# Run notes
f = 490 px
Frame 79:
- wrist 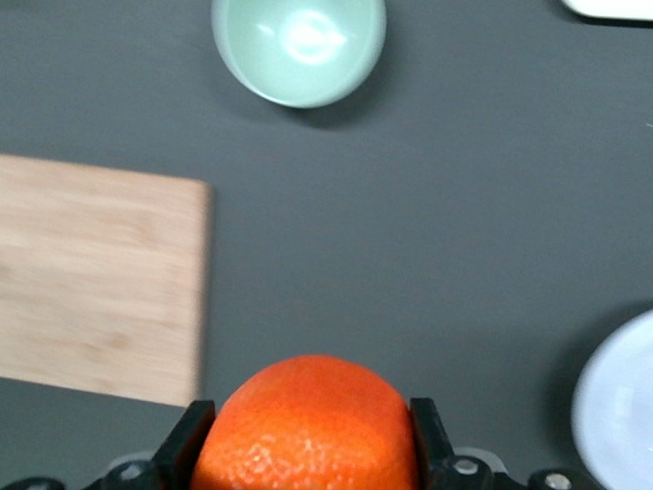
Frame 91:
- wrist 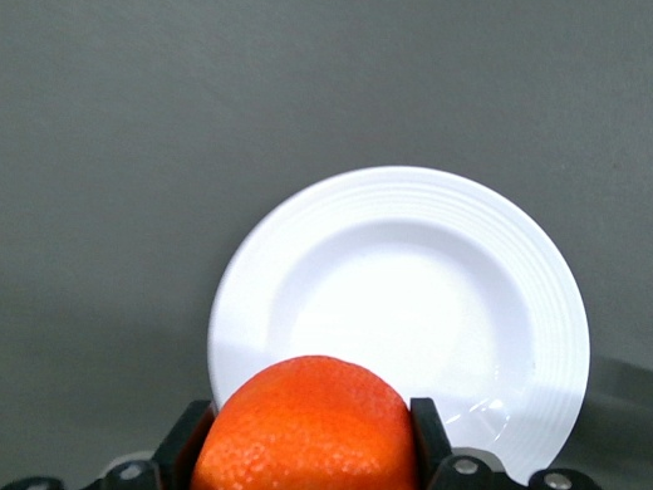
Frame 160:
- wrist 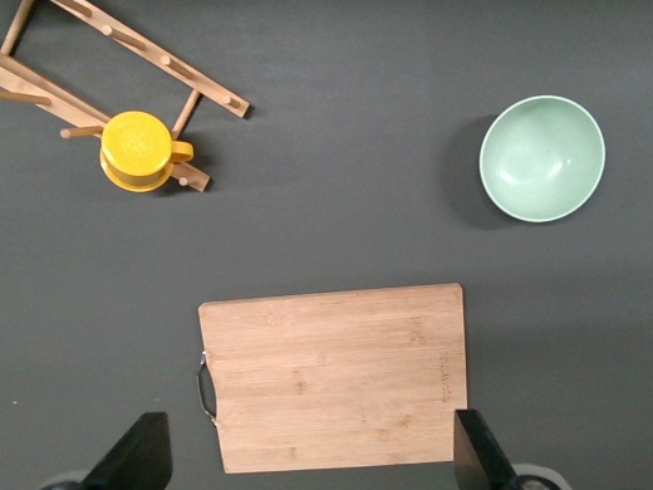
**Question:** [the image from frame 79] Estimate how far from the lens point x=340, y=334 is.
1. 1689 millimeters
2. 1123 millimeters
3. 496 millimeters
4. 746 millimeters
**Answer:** 3.

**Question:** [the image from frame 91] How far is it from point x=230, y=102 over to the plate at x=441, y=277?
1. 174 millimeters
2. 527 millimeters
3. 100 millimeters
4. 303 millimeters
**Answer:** 1.

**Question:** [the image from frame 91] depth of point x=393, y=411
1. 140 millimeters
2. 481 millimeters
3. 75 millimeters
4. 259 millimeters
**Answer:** 1.

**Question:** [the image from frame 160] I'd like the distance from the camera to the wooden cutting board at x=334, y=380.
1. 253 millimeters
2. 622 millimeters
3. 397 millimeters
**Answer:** 2.

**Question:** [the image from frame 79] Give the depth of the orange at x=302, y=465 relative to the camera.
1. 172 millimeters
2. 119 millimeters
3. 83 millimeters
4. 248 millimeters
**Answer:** 2.

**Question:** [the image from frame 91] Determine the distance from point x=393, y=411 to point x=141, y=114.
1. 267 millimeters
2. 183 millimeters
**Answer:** 1.

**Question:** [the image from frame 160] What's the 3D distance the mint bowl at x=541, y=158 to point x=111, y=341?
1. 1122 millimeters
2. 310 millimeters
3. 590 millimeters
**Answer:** 3.

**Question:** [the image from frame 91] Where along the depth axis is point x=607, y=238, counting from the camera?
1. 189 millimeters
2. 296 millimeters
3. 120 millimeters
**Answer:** 2.

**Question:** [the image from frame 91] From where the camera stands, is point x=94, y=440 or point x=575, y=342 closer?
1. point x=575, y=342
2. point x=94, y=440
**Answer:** 1.

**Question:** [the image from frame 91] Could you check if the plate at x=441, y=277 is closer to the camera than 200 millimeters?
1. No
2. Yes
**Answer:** 1.

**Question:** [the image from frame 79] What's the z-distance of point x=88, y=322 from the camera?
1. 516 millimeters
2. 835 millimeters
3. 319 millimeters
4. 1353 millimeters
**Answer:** 1.

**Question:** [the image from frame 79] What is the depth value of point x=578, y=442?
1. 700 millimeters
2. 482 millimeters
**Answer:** 2.

